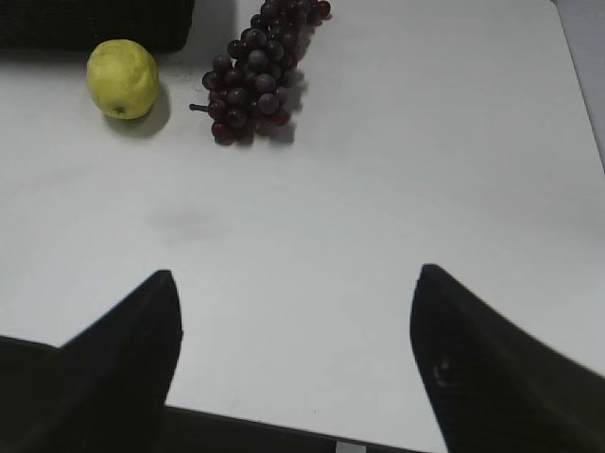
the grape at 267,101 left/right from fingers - left: 0.020 meters
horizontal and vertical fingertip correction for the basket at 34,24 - left: 0.226 meters / up: 0.052 meters
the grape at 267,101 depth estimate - 0.370 meters
